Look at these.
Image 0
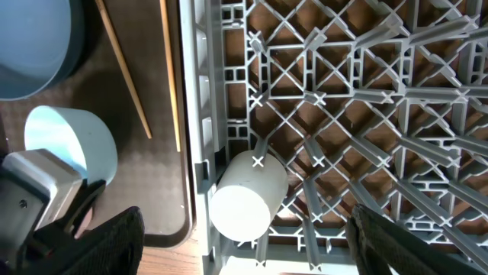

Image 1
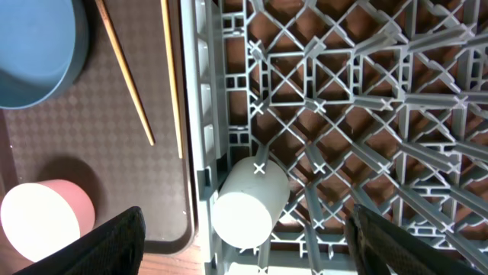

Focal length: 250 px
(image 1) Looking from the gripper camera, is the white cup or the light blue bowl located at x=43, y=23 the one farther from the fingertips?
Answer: the light blue bowl
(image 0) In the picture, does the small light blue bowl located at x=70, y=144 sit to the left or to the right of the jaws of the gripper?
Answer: left
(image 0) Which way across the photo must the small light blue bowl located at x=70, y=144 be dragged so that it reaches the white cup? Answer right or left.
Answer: right
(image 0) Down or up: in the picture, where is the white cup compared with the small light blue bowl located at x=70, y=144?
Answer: down
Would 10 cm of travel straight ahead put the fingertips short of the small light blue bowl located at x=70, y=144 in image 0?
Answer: yep
